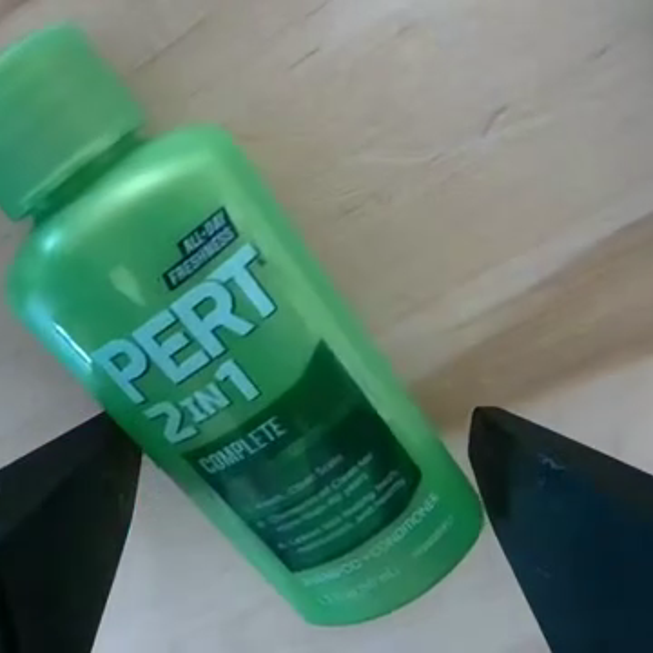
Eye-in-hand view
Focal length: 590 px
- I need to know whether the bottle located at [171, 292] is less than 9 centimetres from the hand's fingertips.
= Yes.
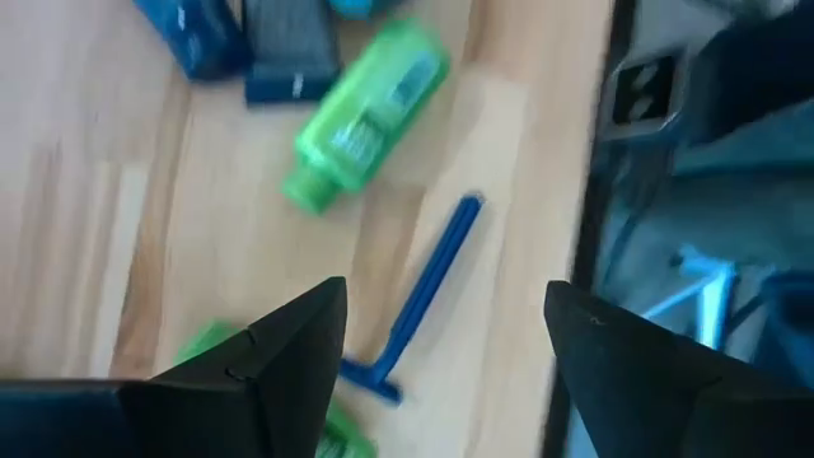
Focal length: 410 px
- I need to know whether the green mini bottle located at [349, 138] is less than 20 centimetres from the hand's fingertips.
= Yes.
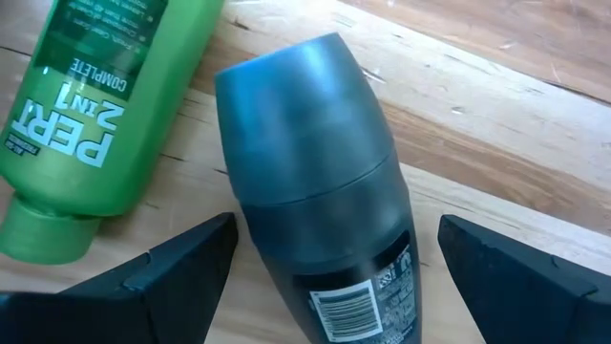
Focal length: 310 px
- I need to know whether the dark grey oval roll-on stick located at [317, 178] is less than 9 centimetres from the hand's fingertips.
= Yes.
